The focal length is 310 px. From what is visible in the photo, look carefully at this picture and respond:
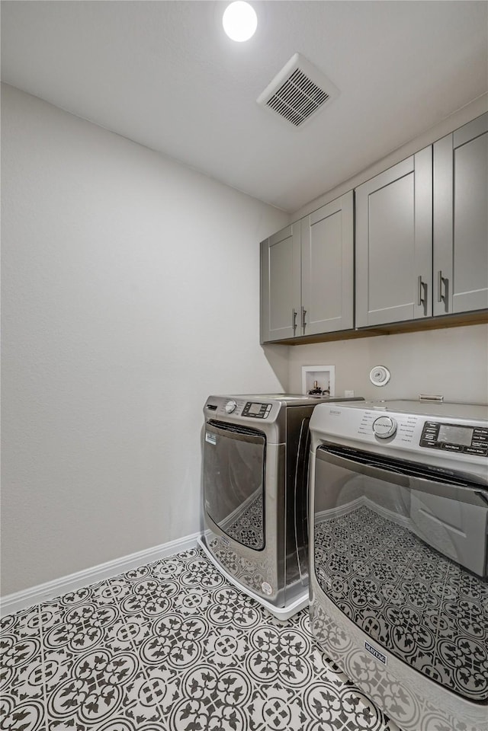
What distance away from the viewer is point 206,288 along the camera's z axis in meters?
2.13

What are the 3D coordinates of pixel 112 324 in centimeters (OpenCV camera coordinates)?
(-75, -23, 177)

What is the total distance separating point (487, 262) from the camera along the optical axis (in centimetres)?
121

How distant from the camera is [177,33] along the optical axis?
1270 millimetres

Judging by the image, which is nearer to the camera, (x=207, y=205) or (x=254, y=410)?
(x=254, y=410)

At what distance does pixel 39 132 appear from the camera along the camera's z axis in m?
1.57

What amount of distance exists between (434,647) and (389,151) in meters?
2.34

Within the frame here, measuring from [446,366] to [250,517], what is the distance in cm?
128

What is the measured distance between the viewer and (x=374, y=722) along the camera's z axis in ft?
3.29

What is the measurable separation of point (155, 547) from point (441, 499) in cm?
167

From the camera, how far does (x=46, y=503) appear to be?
1562mm

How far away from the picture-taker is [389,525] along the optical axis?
0.98m

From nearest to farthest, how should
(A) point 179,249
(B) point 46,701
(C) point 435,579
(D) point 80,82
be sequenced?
1. (C) point 435,579
2. (B) point 46,701
3. (D) point 80,82
4. (A) point 179,249

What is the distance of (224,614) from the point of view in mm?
1453

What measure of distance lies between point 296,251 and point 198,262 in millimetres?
665

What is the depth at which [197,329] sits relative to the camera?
2096mm

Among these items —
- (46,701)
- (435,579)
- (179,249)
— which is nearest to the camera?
(435,579)

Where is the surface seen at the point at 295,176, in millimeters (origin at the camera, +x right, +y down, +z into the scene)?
(352, -1296, 2117)

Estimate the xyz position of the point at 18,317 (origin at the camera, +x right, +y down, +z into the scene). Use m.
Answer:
(-1.09, -0.23, 1.50)

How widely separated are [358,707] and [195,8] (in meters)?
2.59

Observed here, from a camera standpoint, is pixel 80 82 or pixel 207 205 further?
pixel 207 205

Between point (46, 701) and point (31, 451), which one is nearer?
point (46, 701)

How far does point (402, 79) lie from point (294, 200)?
1.05 metres
